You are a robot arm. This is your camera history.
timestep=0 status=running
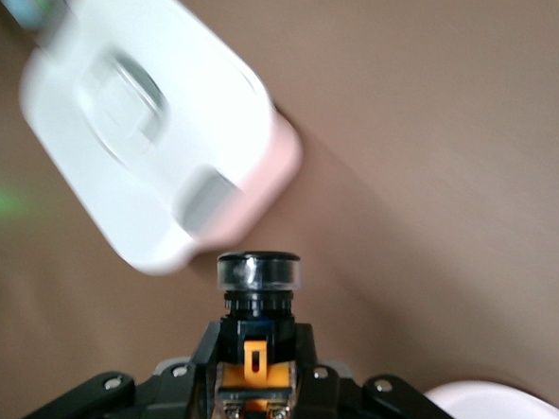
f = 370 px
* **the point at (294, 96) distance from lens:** 0.48 meters
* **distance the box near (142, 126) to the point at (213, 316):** 0.28 meters
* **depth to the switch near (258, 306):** 0.14 meters
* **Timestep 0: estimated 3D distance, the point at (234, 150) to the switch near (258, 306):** 0.22 meters
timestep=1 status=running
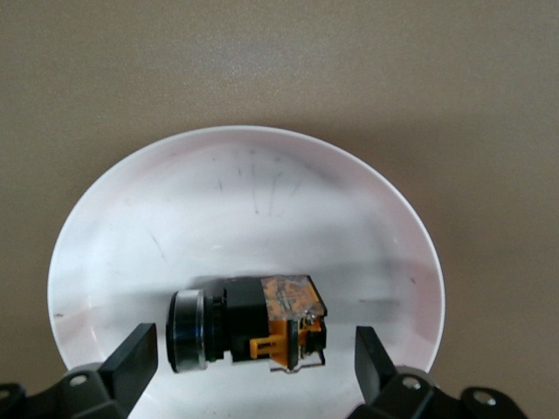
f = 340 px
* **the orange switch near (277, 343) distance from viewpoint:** 0.14 meters
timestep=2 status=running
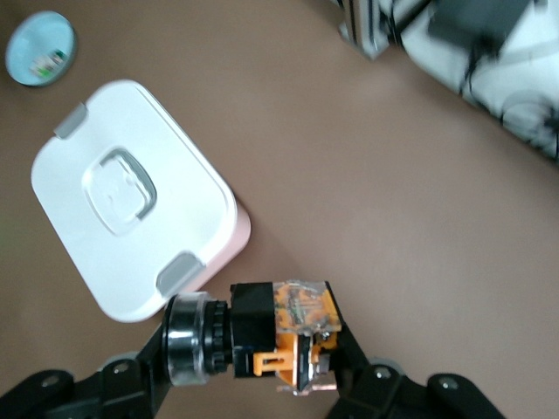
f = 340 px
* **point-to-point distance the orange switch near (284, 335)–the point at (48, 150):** 0.57 meters
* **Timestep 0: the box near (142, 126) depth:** 0.38 meters
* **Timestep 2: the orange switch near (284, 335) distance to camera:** 0.12 meters
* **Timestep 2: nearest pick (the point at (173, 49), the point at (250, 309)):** The point at (250, 309)
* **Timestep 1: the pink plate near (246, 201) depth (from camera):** 0.16 meters
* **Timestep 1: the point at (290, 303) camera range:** 0.15 meters
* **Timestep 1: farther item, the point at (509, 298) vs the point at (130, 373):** The point at (509, 298)
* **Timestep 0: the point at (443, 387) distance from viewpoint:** 0.38 meters
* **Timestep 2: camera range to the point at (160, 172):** 0.46 meters
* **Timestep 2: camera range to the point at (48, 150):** 0.53 meters
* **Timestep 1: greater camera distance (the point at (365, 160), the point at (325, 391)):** The point at (325, 391)
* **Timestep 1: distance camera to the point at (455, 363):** 0.19 meters
